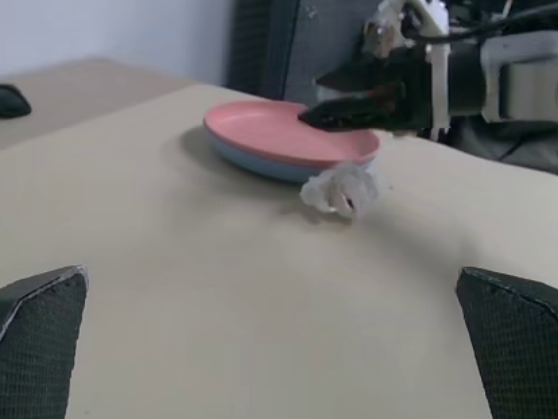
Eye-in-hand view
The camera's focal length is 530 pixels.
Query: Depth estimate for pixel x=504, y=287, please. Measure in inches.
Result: 3.6 inches.
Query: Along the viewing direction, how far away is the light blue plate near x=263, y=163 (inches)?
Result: 19.9 inches.
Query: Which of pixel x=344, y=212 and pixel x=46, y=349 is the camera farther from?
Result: Pixel x=344, y=212.
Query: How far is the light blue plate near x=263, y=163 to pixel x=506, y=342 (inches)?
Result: 16.8 inches.
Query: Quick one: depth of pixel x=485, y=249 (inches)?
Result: 18.5 inches.
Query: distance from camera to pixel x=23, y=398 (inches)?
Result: 2.7 inches.
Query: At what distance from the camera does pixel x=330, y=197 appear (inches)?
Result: 18.2 inches.
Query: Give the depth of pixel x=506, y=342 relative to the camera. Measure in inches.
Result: 3.4 inches.
